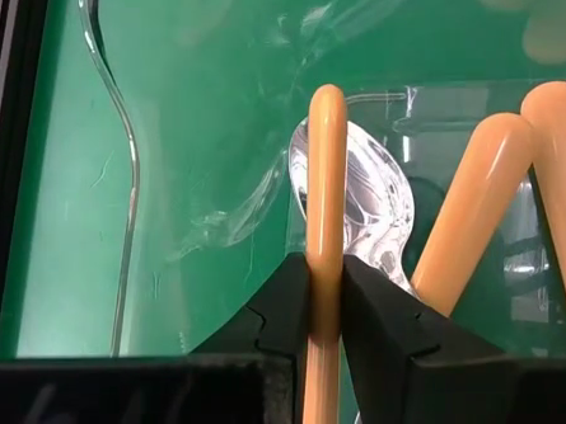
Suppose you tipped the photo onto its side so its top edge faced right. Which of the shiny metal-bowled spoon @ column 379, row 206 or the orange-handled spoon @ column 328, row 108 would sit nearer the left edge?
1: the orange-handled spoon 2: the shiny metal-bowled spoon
2
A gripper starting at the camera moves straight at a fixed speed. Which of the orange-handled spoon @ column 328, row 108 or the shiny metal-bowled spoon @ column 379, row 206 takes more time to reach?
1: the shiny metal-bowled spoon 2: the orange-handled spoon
1
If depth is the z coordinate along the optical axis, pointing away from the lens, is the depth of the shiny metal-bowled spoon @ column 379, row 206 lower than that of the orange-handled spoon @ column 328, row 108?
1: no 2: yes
1
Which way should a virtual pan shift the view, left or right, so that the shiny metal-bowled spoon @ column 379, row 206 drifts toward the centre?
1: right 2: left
1
